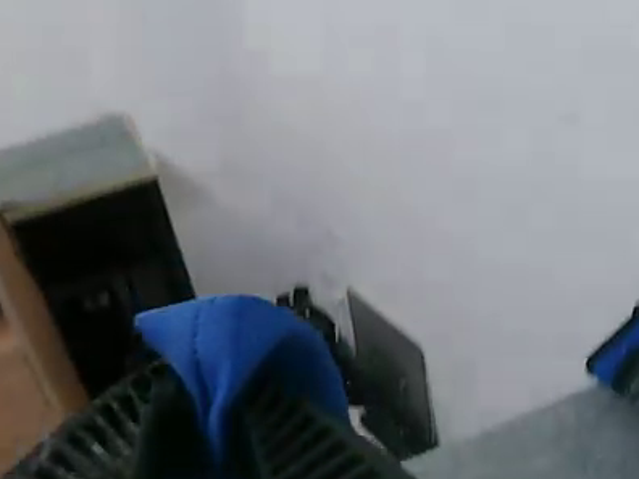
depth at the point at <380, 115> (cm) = 91.3
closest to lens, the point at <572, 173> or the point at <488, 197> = point at <572, 173>
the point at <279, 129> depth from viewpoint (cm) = 125.7
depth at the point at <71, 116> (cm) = 139.2
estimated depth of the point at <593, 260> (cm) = 64.6
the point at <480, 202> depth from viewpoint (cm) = 78.5
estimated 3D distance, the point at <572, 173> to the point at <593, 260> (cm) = 7.8
